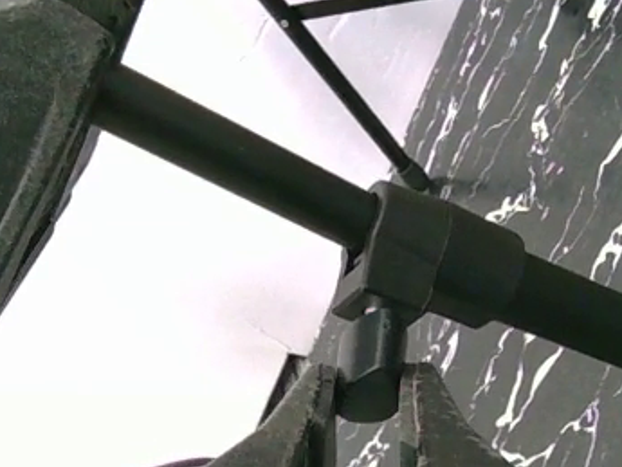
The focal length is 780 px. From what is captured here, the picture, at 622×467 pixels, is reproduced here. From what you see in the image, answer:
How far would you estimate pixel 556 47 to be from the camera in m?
0.456

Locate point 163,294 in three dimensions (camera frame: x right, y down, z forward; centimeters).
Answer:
(-13.2, 5.7, 73.3)

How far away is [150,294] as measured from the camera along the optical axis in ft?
2.397

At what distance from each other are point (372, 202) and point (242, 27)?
551 mm

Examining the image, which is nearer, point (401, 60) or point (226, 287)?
point (401, 60)

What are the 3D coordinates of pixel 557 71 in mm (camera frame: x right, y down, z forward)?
(142, -93, 442)

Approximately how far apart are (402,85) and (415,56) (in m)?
0.027

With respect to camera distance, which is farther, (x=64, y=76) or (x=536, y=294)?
(x=536, y=294)

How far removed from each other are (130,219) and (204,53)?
15.7 cm

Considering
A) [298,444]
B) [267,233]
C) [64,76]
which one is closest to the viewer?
[298,444]

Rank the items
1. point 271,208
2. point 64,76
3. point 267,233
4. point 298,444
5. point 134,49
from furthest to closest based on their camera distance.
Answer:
1. point 267,233
2. point 134,49
3. point 271,208
4. point 64,76
5. point 298,444

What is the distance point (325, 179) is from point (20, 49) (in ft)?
0.178

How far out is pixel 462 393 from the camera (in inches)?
16.20

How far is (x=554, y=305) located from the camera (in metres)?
0.157

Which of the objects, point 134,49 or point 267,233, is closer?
point 134,49

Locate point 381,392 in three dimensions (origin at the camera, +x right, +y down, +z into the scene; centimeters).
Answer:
(1.3, 2.8, 13.7)

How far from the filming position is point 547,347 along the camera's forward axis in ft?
1.138

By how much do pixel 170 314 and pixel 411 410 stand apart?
0.642 meters

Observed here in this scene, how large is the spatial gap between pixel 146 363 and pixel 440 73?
378 mm

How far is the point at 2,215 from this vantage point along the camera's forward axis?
0.144m

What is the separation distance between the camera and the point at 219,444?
0.785 m

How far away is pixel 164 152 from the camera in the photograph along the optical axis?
0.142m

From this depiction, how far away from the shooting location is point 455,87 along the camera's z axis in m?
0.606
